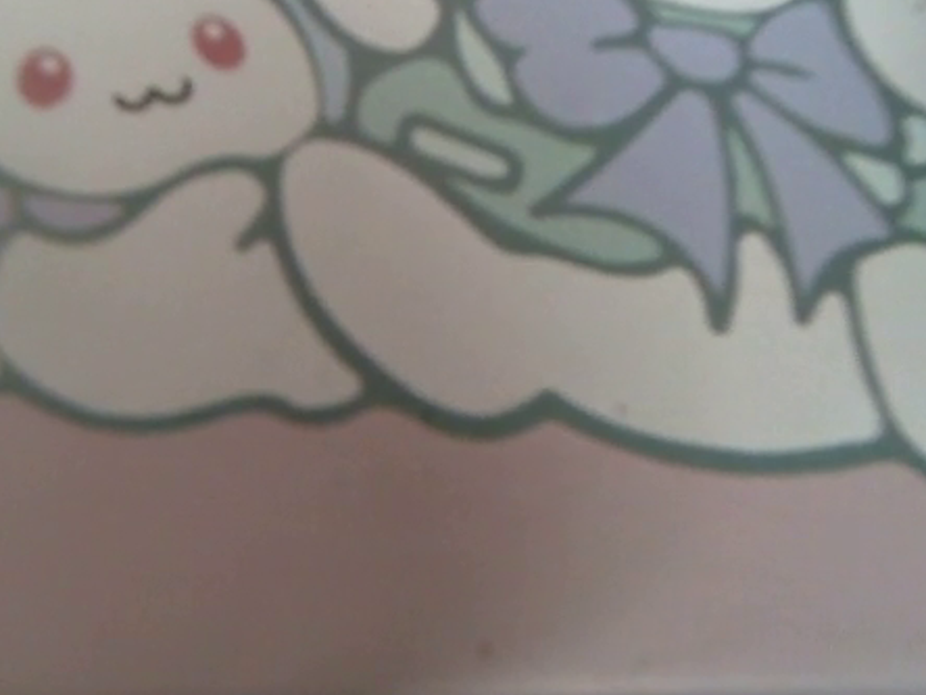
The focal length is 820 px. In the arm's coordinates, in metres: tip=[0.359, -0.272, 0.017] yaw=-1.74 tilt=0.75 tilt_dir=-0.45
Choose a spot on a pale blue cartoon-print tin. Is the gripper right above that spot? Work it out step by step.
Pale blue cartoon-print tin: pixel (380, 545)
Going straight down, the gripper lands at: (358, 660)
Gap right in the picture ≈ -0.009 m (measured parallel to the ground, though from here the point appears right of the landing spot)
Gap up in the picture ≈ 0.012 m
Picture right, in the arm's axes = (cos(yaw), sin(yaw)) = (cos(-1.74), sin(-1.74)) = (-0.168, -0.986)
Picture up, in the arm's axes = (-sin(yaw), cos(yaw)) = (0.986, -0.168)
Move = gap right · picture right + gap up · picture up = -0.009 · (-0.168, -0.986) + 0.012 · (0.986, -0.168) = (0.013, 0.007) m
Target = tip + move = (0.359, -0.272) + (0.013, 0.007) = (0.372, -0.265) m
Distance to move = √(0.013² + 0.007²) = 0.015 m
Lined up (within 0.02 m)? 0.015 < 0.02, so yes
